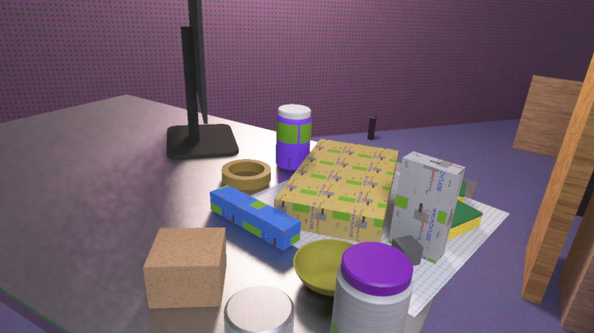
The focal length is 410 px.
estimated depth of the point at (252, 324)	464 millimeters.
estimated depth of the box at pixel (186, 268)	505 millimeters.
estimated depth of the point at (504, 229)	2265 millimeters.
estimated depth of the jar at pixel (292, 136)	888 millimeters.
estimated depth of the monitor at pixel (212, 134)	1093 millimeters.
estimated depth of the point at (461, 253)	661 millimeters.
